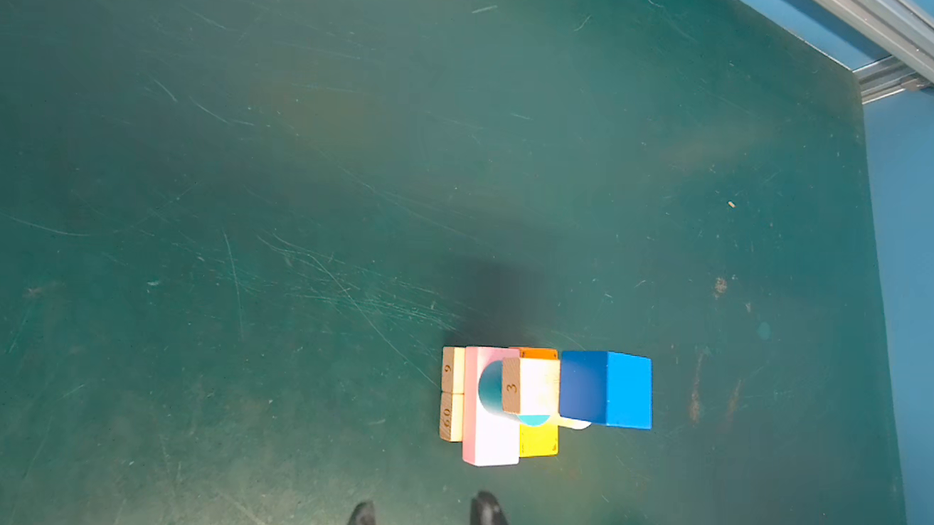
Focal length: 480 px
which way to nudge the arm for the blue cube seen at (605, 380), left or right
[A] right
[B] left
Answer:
[A]
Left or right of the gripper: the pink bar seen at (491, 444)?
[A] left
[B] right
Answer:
[B]
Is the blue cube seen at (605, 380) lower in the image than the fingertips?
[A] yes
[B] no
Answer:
[B]
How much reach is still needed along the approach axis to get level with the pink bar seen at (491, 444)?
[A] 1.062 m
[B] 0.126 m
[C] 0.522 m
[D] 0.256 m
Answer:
[B]
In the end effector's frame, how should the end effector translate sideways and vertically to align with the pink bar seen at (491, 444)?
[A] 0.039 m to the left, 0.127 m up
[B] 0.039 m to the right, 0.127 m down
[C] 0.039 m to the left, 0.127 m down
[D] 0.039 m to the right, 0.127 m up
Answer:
[B]
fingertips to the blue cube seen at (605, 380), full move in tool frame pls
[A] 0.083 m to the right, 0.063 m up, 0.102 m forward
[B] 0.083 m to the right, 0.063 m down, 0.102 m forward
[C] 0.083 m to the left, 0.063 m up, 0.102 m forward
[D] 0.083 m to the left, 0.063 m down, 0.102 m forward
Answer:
[B]
